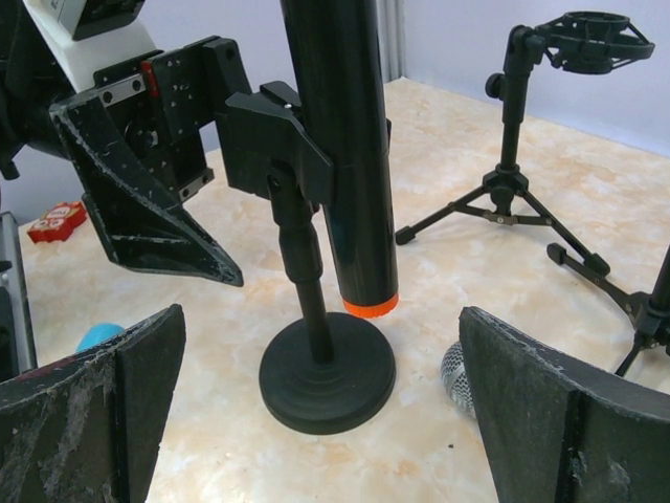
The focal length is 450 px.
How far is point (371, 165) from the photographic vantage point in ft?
0.67

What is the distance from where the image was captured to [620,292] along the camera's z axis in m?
0.36

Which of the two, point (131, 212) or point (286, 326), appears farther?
point (286, 326)

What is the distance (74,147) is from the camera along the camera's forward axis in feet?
0.70

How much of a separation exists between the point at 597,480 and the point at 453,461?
0.823 feet

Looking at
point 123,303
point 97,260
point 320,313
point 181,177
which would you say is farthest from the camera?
point 97,260

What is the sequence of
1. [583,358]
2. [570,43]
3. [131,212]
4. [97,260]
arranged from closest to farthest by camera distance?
[131,212] → [583,358] → [570,43] → [97,260]

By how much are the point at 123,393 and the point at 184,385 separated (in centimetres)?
29.6

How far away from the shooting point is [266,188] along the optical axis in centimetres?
25.7

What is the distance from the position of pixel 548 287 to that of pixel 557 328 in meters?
0.05

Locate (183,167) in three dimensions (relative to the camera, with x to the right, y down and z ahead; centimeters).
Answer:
(-10.0, -5.6, 29.9)

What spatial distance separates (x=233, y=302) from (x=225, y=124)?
0.800ft

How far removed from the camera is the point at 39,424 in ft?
0.24

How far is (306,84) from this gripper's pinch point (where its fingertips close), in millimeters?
97

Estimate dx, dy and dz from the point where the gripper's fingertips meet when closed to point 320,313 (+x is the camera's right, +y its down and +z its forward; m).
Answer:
(-0.006, 0.023, 0.174)

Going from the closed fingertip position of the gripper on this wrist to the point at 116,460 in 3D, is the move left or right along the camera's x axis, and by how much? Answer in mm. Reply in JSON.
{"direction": "left", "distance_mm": 45}

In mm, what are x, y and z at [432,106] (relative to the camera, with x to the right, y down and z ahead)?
(163, -242, 757)

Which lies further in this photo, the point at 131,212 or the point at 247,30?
the point at 247,30

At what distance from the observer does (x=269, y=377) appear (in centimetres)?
35.7

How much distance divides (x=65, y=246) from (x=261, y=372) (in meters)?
0.36

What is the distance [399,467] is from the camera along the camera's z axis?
301mm

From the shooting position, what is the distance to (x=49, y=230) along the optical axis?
1.900 ft

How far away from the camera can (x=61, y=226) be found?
582 millimetres

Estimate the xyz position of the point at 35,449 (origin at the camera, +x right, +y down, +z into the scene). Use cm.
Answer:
(-4.9, 3.2, 7.3)

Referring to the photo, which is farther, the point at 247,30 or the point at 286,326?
the point at 247,30

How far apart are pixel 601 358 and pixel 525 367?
29.9 centimetres

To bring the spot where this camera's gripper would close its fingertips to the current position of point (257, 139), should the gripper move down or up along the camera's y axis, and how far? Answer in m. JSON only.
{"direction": "up", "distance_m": 0.078}
